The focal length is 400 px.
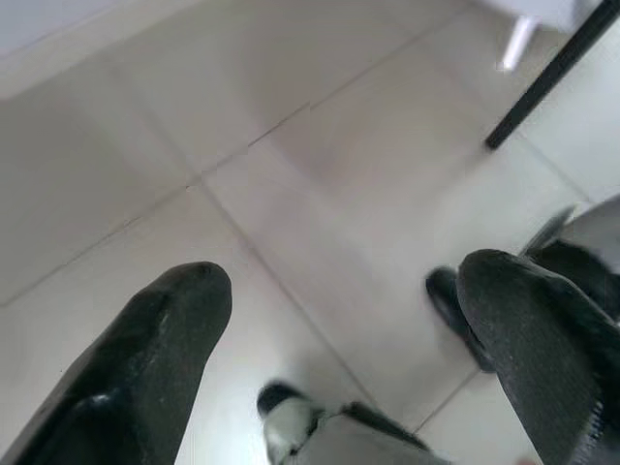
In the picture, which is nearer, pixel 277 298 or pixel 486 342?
pixel 486 342

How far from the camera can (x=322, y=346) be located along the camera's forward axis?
0.647 m

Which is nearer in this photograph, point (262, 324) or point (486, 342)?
point (486, 342)

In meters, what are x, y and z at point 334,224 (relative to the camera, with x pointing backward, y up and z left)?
(-0.719, 0.014, -0.034)

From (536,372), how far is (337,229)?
25.37 inches

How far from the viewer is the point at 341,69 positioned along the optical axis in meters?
0.835

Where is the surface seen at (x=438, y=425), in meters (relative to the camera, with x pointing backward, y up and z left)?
(-0.622, -0.306, -0.194)

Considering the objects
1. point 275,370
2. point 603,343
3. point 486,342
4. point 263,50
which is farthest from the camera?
point 263,50

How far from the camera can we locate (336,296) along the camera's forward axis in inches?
26.55

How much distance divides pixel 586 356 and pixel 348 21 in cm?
94.6

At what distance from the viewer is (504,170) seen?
0.799 metres

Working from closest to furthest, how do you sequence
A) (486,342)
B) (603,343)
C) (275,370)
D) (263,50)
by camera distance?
(603,343)
(486,342)
(275,370)
(263,50)

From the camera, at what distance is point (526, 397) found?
0.248 feet

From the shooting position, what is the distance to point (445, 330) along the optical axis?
67.5 cm

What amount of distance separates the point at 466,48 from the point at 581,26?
1.226ft

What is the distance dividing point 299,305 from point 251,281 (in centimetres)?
9.1

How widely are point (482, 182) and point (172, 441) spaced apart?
81.7cm

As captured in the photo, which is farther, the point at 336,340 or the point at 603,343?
the point at 336,340

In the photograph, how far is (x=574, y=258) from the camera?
0.275 m

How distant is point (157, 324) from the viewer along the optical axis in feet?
0.219

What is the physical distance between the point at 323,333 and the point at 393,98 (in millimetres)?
506

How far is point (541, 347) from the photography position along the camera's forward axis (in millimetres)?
71

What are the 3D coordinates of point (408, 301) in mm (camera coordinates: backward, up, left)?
(-685, -121, -160)
